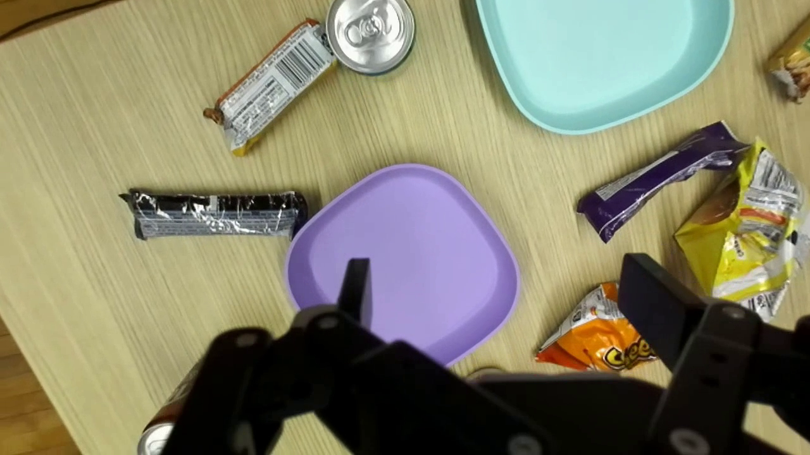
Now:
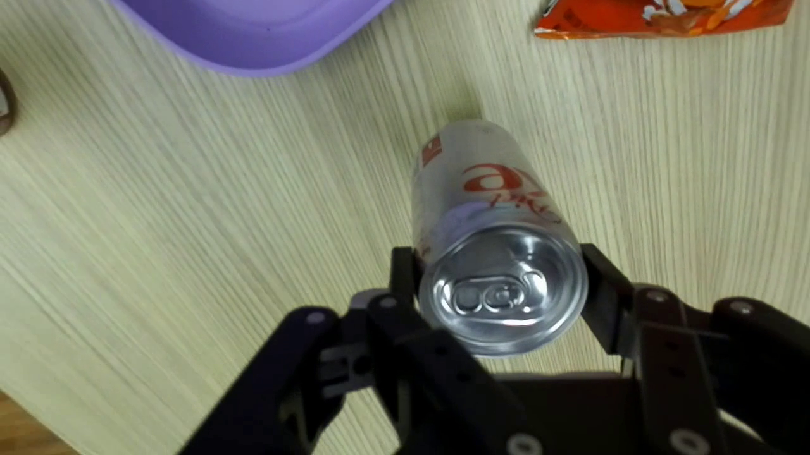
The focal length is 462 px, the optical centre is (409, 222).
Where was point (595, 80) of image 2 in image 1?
hidden
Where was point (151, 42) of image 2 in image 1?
hidden
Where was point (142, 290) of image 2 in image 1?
out of view
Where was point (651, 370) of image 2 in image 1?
on the gripper
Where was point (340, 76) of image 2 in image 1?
hidden
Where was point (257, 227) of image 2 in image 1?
out of view
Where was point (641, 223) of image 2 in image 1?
out of view
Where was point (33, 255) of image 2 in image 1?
out of view
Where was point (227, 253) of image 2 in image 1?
out of view
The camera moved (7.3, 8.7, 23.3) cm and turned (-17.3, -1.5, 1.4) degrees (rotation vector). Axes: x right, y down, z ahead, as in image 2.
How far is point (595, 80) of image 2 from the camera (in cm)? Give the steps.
In image 1: hidden, so can't triangulate
Depth by eye ≈ 25.0 cm
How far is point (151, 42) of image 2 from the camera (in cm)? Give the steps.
In image 1: hidden, so can't triangulate
Depth by eye ≈ 23.9 cm
